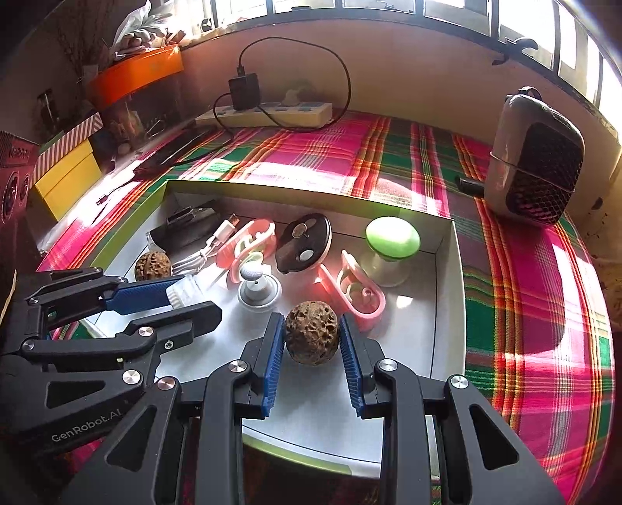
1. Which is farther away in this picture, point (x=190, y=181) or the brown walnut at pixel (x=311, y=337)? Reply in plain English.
Out of point (x=190, y=181) and the brown walnut at pixel (x=311, y=337), the one further from the camera is point (x=190, y=181).
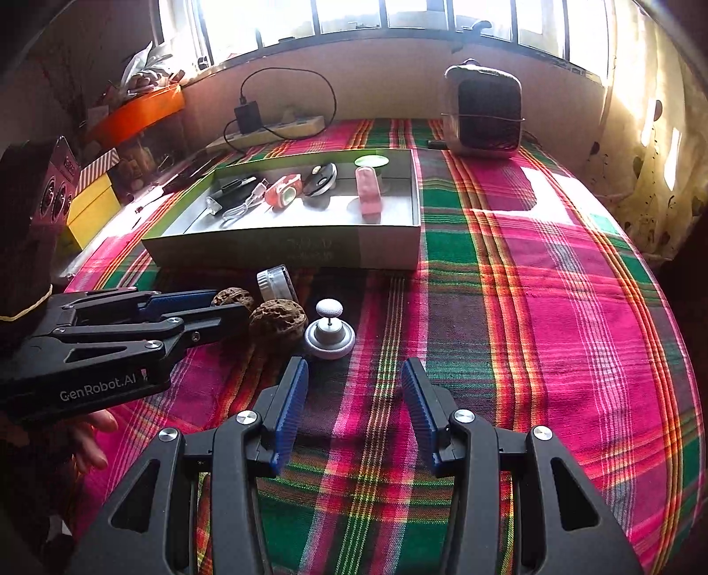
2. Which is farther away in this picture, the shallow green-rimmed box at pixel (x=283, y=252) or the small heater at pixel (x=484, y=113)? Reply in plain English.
Out of the shallow green-rimmed box at pixel (x=283, y=252) and the small heater at pixel (x=484, y=113), the one further from the camera is the small heater.
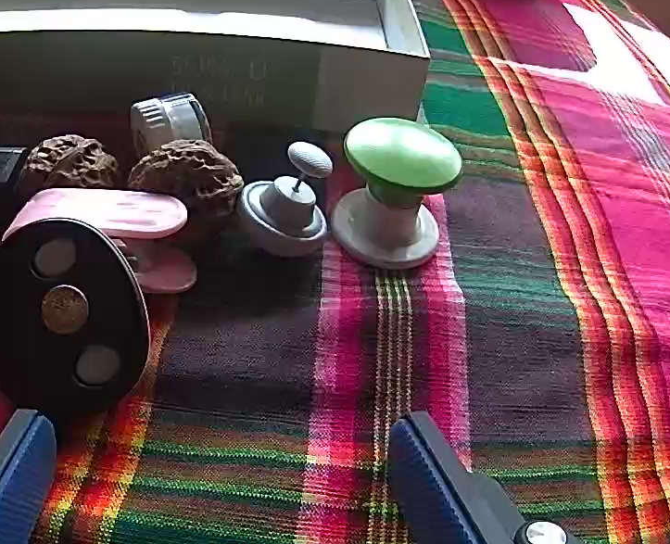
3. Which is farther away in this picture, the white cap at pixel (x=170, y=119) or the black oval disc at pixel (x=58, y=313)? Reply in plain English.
Out of the white cap at pixel (x=170, y=119) and the black oval disc at pixel (x=58, y=313), the one further from the camera is the white cap.
